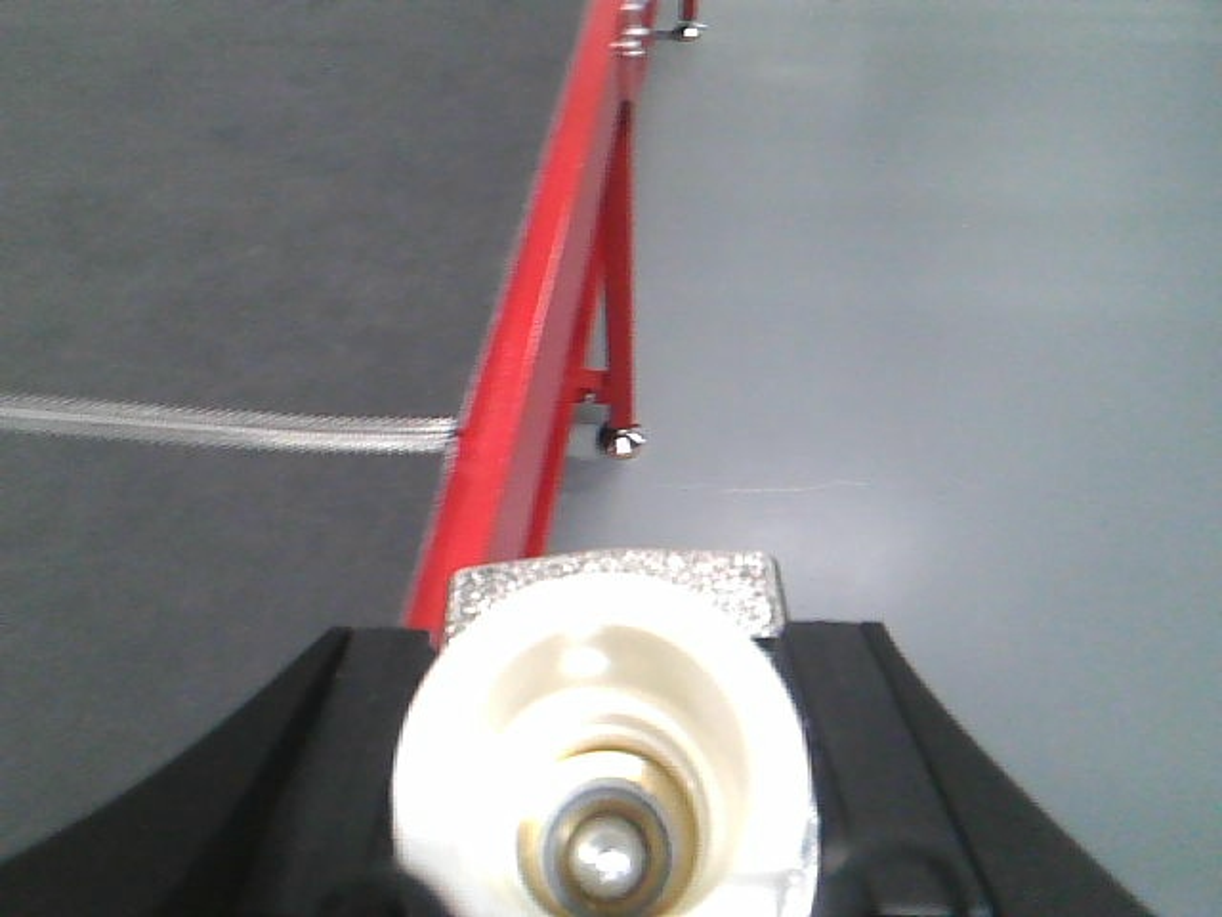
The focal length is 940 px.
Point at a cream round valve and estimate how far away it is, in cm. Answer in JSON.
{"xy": [575, 734], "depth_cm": 10.5}
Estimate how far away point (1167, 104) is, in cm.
231.1
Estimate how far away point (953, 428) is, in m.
1.626
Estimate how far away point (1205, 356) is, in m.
1.681
